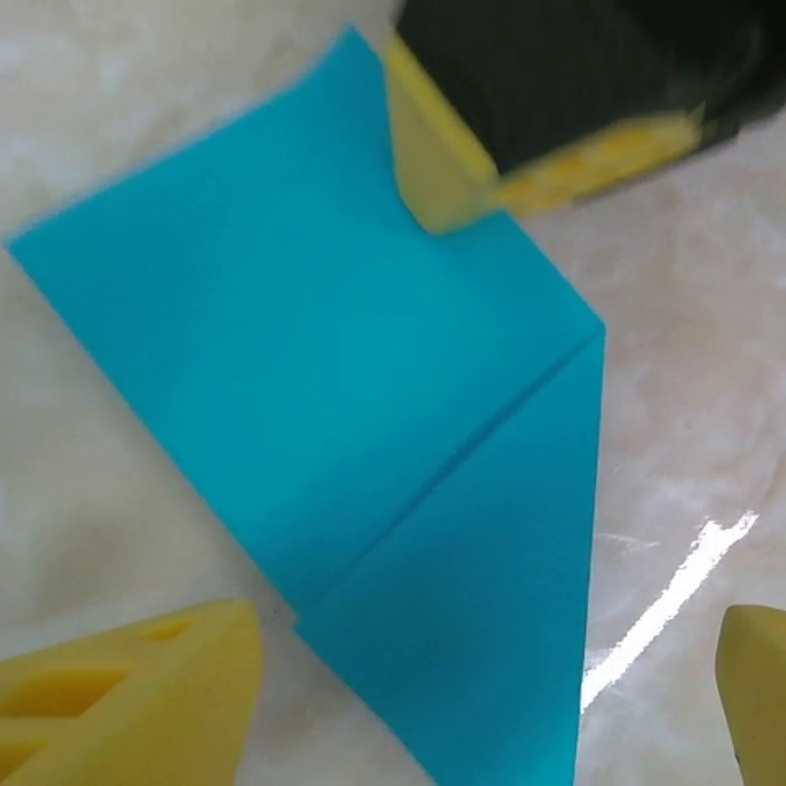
1. How far from the tips of my gripper is the teal-blue paper at <374, 392>? In centimeters, please.
About 7.4 centimetres.
